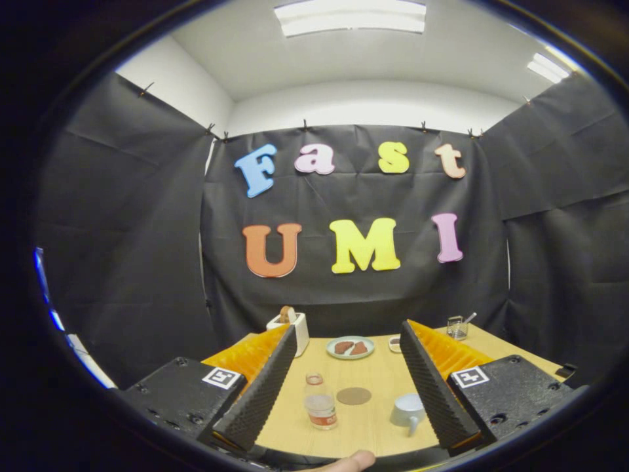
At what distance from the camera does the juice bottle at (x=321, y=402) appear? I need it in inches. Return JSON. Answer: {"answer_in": 10.6}
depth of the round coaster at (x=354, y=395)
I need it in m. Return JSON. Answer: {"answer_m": 0.402}
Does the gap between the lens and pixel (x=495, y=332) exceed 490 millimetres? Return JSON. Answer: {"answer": true}
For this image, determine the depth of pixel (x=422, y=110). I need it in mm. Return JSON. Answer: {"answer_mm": 1257}
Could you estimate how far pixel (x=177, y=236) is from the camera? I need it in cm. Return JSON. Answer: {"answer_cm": 97.3}
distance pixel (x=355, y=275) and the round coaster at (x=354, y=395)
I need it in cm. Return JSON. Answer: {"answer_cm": 67.2}
